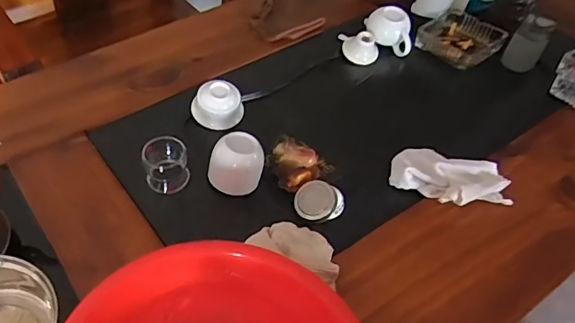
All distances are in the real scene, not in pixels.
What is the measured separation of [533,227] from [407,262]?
7.72 inches

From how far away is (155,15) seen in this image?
148.9cm

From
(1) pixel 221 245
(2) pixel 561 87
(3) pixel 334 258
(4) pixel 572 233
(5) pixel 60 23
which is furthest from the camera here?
(5) pixel 60 23

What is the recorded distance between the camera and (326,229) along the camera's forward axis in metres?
0.666

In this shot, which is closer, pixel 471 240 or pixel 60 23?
pixel 471 240

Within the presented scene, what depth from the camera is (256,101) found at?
31.56 inches

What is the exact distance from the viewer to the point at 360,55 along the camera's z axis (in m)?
0.903

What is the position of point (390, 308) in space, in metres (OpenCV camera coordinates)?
(0.119, 0.175, 0.564)

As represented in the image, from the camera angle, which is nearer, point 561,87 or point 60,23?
point 561,87

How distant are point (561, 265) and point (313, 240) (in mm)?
316

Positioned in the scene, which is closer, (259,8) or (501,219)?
(501,219)

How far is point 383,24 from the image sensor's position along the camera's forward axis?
0.923 m

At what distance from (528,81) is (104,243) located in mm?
774

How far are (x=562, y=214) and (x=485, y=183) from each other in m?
0.120

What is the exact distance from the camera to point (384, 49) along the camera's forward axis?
0.929 m

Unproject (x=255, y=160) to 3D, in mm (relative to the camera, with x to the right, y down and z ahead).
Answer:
(-47, 0, 659)

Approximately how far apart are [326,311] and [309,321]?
0.071 ft

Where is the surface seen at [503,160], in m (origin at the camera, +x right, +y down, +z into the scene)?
(0.321, 0.001, 0.764)

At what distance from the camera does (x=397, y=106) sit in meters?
0.899

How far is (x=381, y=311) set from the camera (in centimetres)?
56.1

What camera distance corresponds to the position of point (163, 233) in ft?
1.981

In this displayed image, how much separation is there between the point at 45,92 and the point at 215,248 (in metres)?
0.479

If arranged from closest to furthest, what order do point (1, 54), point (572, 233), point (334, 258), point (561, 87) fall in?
1. point (334, 258)
2. point (572, 233)
3. point (561, 87)
4. point (1, 54)
